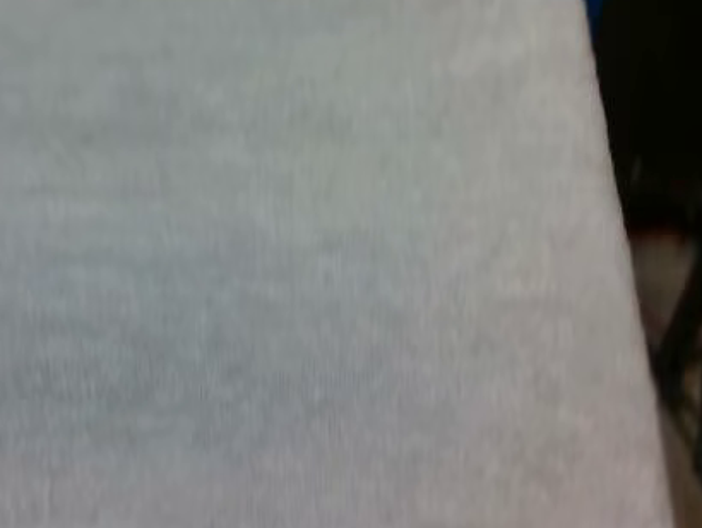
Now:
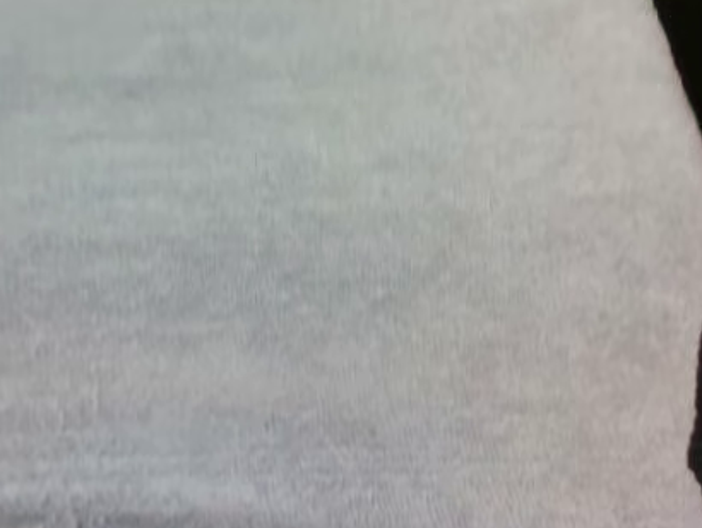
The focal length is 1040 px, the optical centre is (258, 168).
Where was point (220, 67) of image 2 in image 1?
[173, 114]
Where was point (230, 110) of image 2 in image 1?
[182, 168]
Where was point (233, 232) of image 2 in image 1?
[181, 314]
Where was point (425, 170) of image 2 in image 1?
[367, 255]
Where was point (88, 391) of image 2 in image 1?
[41, 487]
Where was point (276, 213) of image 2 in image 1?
[223, 295]
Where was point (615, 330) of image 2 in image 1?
[528, 450]
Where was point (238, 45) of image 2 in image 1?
[192, 88]
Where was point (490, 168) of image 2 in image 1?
[428, 259]
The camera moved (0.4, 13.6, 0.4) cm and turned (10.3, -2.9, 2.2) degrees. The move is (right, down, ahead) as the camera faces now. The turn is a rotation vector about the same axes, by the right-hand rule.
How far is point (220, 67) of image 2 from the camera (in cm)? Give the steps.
Same point in image 1: (173, 114)
Lens distortion: small
Corrected for the turn = (173, 114) rotated by (-10.3, 2.9, -2.2) degrees = (227, 304)
Shift in y = 304 - 67 = 237 px
Pixels from centre = 304 - 168 = 136 px
Depth = (focal length * move down - pixels from centre * move ahead) / shift = (1040 * 13.6 - 136 * 0.4) / 237 = (14144 - 54.4) / 237 = 14089.6 / 237 = 59.4 cm
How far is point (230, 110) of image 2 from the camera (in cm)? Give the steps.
Same point in image 1: (182, 168)
Lens distortion: small
Corrected for the turn = (182, 168) rotated by (-10.3, 2.9, -2.2) degrees = (238, 359)
Shift in y = 359 - 110 = 249 px
Pixels from centre = 359 - 168 = 191 px
Depth = (focal length * move down - pixels from centre * move ahead) / shift = (1040 * 13.6 - 191 * 0.4) / 249 = (14144 - 76.4) / 249 = 14067.6 / 249 = 56.5 cm
